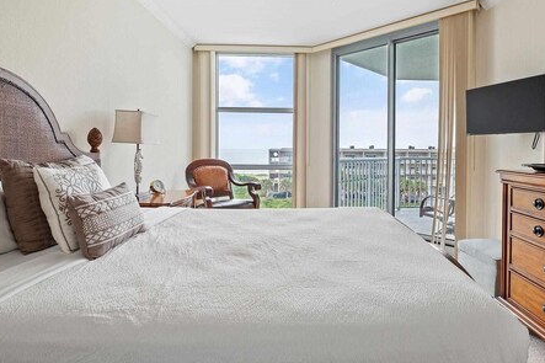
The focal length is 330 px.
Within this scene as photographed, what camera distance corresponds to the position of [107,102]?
9.19 ft

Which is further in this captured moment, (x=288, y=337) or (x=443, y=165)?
(x=443, y=165)

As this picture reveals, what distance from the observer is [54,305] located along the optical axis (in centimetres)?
98

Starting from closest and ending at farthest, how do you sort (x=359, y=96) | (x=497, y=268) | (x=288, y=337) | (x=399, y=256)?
1. (x=288, y=337)
2. (x=399, y=256)
3. (x=497, y=268)
4. (x=359, y=96)

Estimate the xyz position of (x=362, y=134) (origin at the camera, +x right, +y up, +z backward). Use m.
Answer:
(1.22, 0.63, -4.35)

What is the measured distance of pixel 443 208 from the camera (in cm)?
330

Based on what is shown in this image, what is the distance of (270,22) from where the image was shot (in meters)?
3.68

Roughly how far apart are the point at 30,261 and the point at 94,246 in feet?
0.68

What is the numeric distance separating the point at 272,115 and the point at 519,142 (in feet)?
10.4

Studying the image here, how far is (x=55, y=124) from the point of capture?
210 centimetres

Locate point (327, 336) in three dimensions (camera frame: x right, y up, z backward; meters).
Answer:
(0.14, -0.37, -0.82)

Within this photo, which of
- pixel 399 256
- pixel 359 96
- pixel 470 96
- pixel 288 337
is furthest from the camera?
pixel 359 96

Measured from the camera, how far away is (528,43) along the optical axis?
240 centimetres

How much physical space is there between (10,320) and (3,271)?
428mm

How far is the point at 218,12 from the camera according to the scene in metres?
3.48

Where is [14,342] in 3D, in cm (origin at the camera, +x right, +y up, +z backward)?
(-59, -37, -89)

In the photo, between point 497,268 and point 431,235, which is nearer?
point 497,268

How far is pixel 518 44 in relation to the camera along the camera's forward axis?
2.51 m

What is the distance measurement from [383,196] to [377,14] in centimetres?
219

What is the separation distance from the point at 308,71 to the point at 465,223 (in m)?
2.80

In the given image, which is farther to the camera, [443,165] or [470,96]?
[443,165]

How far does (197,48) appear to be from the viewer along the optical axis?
182 inches

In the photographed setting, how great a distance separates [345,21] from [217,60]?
80.5 inches
